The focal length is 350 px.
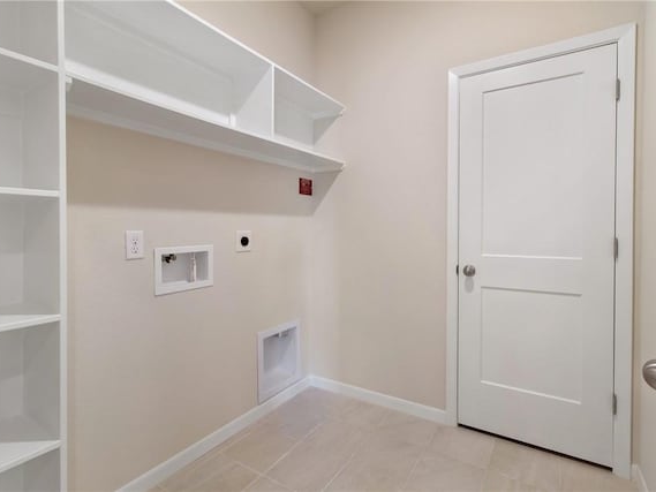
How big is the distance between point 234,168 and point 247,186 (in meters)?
0.13

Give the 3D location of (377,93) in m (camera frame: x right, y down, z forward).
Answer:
(0.33, -1.01, 2.32)

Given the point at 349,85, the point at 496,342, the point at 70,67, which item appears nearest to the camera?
the point at 70,67

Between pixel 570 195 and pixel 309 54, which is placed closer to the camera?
pixel 570 195

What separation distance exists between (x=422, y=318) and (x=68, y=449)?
184cm

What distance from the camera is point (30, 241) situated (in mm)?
1154

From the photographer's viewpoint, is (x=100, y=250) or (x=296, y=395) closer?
(x=100, y=250)

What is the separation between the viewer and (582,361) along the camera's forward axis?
175 cm

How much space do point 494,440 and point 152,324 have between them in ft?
6.34

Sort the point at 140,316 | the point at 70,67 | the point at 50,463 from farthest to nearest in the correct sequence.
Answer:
the point at 140,316 > the point at 70,67 > the point at 50,463

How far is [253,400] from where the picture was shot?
2175 millimetres

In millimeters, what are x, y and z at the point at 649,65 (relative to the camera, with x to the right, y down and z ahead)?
(1387, -780, 1481)

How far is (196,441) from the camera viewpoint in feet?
6.01

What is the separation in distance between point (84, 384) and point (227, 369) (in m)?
0.74

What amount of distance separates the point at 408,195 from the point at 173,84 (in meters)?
1.44

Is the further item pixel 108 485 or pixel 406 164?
pixel 406 164

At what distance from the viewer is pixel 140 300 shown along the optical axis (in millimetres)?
1577

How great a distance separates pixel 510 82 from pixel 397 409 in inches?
82.2

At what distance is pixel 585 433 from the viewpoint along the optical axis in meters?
1.75

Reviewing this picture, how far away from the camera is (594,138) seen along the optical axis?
1675 mm

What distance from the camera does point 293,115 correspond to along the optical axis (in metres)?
2.39

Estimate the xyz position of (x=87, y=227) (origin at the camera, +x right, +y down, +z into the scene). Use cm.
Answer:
(-95, -7, 140)

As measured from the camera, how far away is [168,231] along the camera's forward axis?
1682mm
